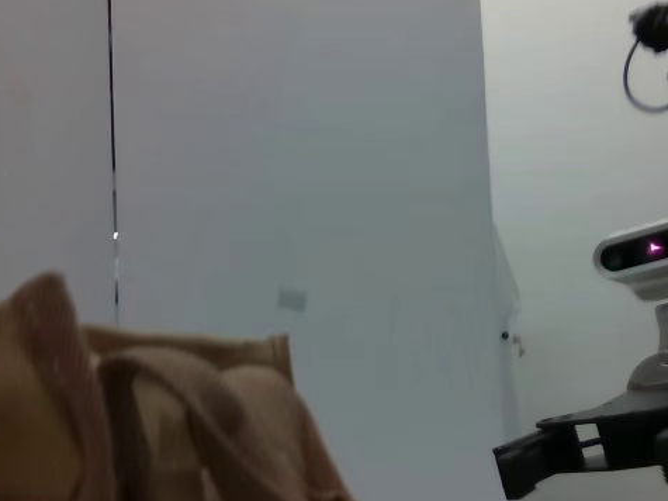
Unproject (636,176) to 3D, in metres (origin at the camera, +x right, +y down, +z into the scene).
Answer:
(0.752, -0.183, 2.180)

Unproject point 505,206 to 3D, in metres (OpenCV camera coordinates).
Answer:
(0.447, -0.115, 2.260)

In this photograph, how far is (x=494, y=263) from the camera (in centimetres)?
86.9

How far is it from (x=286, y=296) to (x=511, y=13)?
1.664 metres

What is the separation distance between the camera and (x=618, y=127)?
2.217 m

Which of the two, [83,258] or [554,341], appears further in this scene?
[554,341]

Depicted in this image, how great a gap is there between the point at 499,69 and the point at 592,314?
0.694 meters

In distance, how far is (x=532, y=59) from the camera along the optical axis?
7.536 feet

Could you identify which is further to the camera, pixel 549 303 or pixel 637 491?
pixel 549 303

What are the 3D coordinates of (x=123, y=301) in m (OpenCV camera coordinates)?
(-0.225, 0.055, 0.907)

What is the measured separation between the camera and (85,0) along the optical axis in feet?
3.033

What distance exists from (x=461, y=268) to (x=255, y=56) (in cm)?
31.4

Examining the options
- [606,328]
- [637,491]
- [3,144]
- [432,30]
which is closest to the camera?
[3,144]

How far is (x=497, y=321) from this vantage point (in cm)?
85.9

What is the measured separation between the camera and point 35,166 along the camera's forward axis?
809mm

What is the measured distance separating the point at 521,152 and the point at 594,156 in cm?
18.1

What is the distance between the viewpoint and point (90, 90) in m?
0.916

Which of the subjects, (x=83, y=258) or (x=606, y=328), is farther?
(x=606, y=328)

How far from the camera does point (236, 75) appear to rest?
3.028ft

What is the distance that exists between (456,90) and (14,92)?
0.430m

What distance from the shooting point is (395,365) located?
2.843 feet

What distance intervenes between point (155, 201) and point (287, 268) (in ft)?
0.534

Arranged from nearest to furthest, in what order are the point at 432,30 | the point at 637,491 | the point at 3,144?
the point at 3,144, the point at 432,30, the point at 637,491
